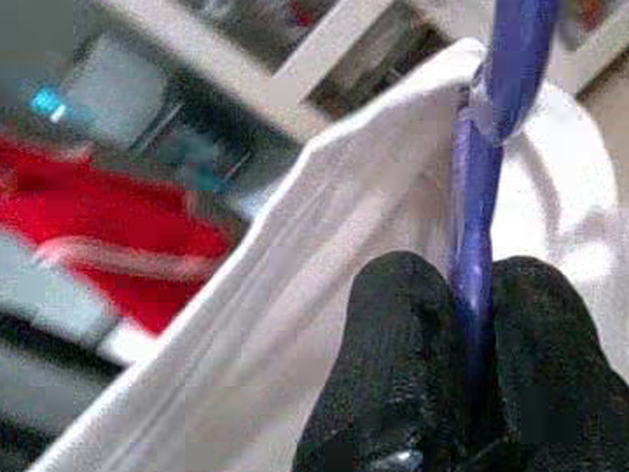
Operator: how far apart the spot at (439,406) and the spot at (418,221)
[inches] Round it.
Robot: 3 in
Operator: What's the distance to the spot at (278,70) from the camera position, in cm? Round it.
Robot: 113 cm
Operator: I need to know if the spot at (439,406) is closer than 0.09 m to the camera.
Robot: Yep
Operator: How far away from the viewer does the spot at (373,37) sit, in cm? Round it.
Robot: 113 cm
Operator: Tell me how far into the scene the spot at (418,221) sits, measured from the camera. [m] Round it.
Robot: 0.13 m
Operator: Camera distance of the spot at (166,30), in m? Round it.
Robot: 1.08 m
